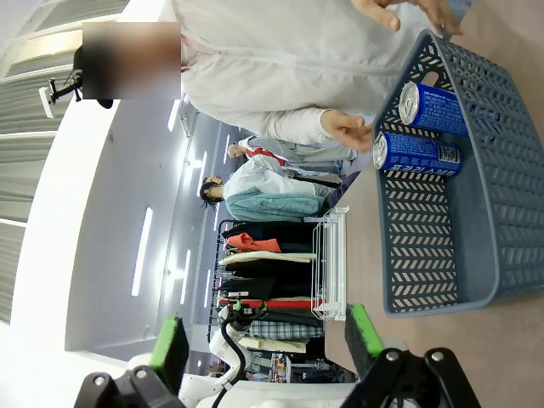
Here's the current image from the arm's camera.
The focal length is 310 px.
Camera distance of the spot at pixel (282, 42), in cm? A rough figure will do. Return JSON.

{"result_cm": 54}

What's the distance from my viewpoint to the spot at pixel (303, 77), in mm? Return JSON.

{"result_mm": 584}

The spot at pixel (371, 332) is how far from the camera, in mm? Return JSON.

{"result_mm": 117}

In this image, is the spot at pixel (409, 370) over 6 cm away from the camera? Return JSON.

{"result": true}

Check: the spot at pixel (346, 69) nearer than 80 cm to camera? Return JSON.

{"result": true}

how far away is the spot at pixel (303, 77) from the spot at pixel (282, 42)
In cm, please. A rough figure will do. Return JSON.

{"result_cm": 9}

